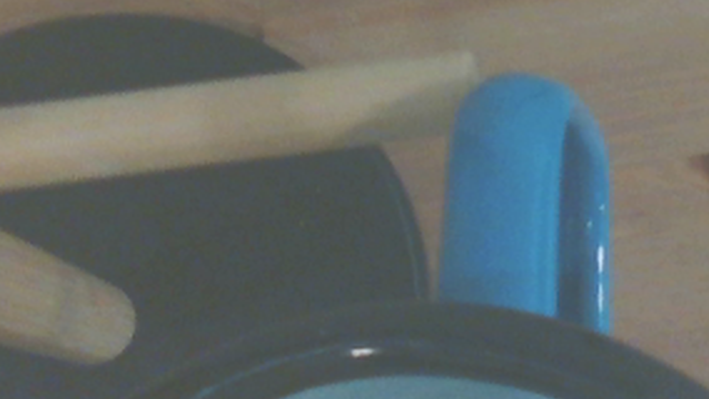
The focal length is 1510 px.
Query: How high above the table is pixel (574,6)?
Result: 0.00 meters
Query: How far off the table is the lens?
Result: 0.38 meters
